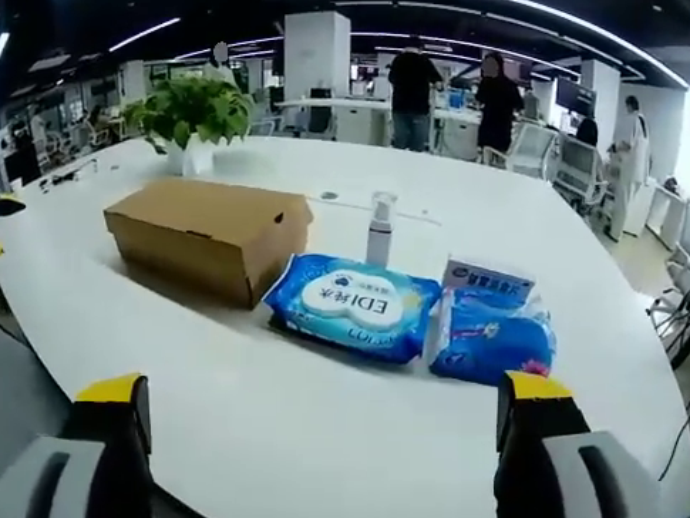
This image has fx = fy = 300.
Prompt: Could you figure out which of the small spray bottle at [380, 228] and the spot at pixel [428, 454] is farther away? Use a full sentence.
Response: Between the small spray bottle at [380, 228] and the spot at pixel [428, 454], the object deeper in the scene is the small spray bottle at [380, 228].

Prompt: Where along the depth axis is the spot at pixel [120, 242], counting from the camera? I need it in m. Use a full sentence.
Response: Judging by eye, the spot at pixel [120, 242] is 0.385m from the camera.

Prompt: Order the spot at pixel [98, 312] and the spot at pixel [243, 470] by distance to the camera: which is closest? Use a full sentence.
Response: Checking the spot at pixel [98, 312] against the spot at pixel [243, 470], the one with less depth is the spot at pixel [243, 470].

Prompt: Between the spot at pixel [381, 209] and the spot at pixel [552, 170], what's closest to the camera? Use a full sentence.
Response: Of the spot at pixel [381, 209] and the spot at pixel [552, 170], the one in front from the camera's view is the spot at pixel [381, 209].

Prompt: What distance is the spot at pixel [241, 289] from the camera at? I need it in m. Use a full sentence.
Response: The distance between the camera and the spot at pixel [241, 289] comes out to 0.334m.

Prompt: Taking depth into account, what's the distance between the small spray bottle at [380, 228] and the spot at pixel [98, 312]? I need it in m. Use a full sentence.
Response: The distance of the small spray bottle at [380, 228] from the spot at pixel [98, 312] is about 0.393m.

